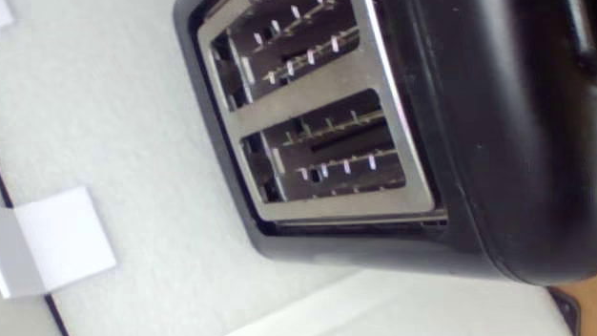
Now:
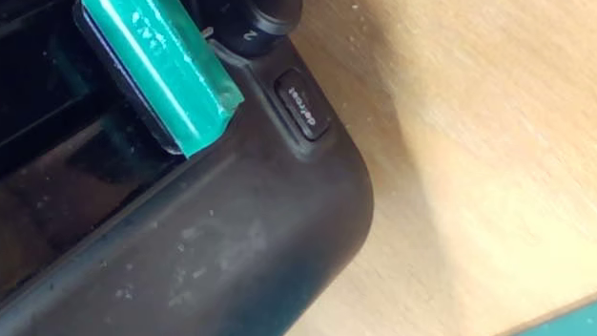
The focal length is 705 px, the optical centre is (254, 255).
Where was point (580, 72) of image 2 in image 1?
out of view
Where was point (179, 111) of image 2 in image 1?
out of view
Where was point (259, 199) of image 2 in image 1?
out of view
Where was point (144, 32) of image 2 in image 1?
out of view
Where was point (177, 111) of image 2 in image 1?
out of view
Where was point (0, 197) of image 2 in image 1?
out of view
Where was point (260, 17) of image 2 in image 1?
out of view
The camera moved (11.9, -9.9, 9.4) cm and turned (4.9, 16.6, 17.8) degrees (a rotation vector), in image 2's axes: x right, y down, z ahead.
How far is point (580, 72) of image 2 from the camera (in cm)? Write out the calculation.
Match in image 1: out of view, so can't triangulate
Estimated depth: about 24.2 cm
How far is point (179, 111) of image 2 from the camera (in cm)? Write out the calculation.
Match in image 1: out of view, so can't triangulate
Estimated depth: about 21.2 cm
